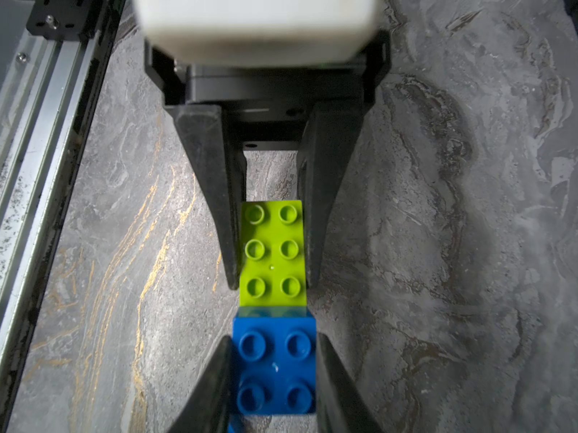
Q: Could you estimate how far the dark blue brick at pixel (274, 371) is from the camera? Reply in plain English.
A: The dark blue brick at pixel (274, 371) appears at a camera distance of 0.090 m.
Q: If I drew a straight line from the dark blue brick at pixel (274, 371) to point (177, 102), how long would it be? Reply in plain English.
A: Point (177, 102) lies at a distance from the dark blue brick at pixel (274, 371) of about 0.107 m.
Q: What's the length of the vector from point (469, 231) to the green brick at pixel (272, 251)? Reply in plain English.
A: A straight line from point (469, 231) to the green brick at pixel (272, 251) would be 0.213 m long.
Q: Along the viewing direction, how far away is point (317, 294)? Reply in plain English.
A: Point (317, 294) appears at a camera distance of 0.217 m.
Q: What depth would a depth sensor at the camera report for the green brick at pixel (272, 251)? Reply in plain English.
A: The depth of the green brick at pixel (272, 251) is 0.118 m.
